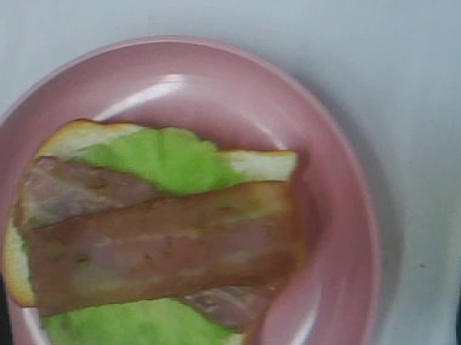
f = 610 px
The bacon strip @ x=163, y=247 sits 0.15 m from the gripper's fingertips.
